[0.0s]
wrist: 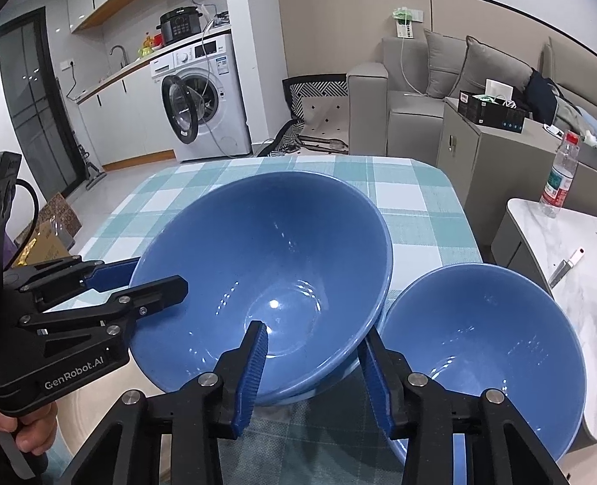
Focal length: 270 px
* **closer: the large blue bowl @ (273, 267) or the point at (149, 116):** the large blue bowl @ (273, 267)
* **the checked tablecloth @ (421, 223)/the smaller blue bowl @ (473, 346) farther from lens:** the checked tablecloth
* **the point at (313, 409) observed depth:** 18.9 cm
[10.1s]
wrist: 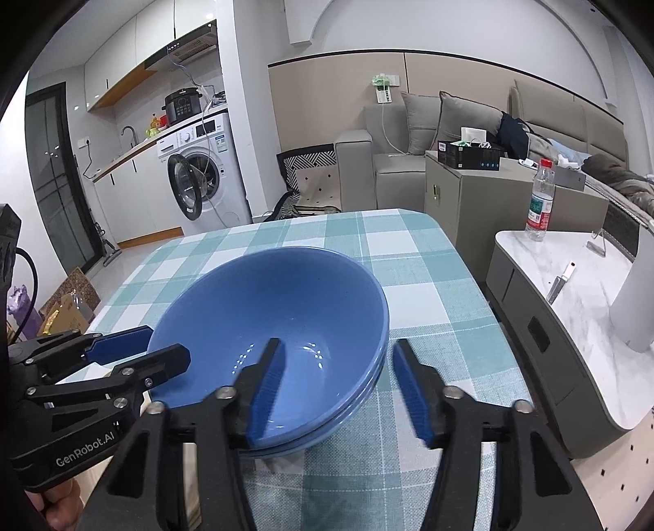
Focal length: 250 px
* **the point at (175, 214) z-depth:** 167.2 cm
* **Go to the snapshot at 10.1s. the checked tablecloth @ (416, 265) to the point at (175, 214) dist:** 203.0 cm
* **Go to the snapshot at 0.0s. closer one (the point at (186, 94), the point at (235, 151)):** the point at (186, 94)
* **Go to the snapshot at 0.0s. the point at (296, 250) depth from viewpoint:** 21.1 cm
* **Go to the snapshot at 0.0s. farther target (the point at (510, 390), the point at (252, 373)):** the point at (510, 390)
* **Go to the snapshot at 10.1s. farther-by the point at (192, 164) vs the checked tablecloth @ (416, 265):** 97.1 cm
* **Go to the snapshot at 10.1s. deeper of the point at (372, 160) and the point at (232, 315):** the point at (372, 160)
